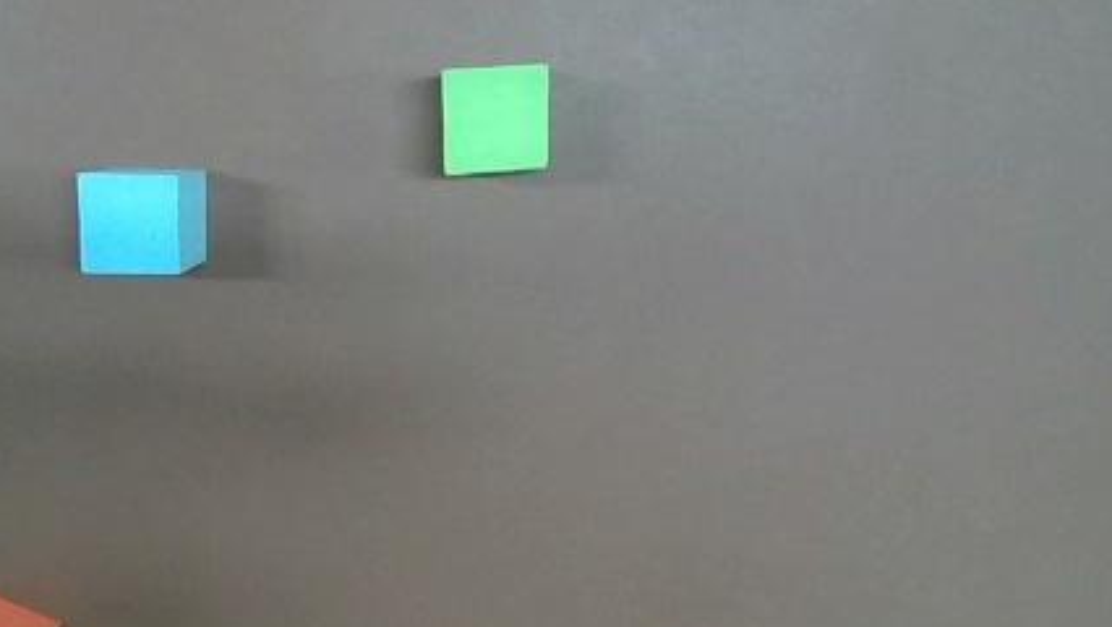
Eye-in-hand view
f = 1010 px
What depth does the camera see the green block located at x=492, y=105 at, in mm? 572
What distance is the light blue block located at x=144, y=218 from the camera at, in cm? 58.7
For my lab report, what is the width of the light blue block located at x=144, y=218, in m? 0.072
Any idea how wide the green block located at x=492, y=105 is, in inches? 2.3
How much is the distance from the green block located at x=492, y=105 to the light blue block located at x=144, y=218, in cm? 21.1
